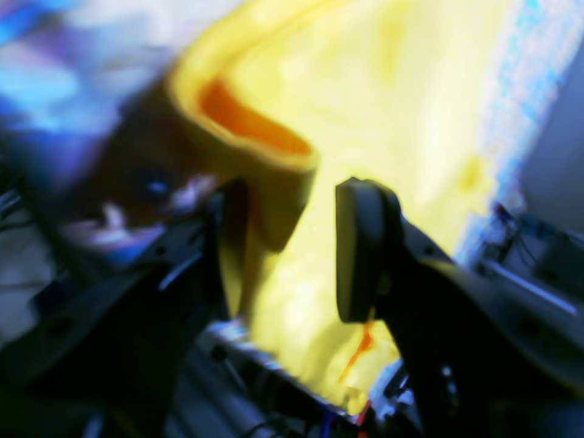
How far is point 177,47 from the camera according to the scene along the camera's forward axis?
120mm

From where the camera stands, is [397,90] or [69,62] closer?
[69,62]

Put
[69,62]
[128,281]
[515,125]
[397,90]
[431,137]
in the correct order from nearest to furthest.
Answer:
[128,281] → [69,62] → [397,90] → [431,137] → [515,125]

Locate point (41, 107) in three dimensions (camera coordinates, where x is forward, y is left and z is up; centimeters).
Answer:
(10.3, 7.6, 3.4)

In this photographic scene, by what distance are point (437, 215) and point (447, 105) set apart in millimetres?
202

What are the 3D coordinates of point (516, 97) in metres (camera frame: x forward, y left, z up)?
(0.496, -0.346, 0.187)

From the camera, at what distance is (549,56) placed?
0.520 meters

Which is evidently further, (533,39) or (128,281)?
(533,39)

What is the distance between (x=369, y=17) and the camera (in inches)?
7.26

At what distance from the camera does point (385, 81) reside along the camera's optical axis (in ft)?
0.736

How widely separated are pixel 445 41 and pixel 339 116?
0.436ft

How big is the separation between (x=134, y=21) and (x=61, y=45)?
23mm

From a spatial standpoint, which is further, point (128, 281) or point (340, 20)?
point (340, 20)

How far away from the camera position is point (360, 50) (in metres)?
0.192

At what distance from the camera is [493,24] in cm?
30.9

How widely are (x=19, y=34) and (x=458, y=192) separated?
536mm

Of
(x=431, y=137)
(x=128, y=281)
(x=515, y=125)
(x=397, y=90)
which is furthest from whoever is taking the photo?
(x=515, y=125)

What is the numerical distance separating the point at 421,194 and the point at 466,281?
1.132 ft

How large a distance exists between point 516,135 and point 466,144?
11.57 inches

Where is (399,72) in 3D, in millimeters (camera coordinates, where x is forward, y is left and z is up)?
(232, -77, 104)

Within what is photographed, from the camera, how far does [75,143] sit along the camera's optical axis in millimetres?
114

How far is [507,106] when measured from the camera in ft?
1.570

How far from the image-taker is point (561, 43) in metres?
0.544
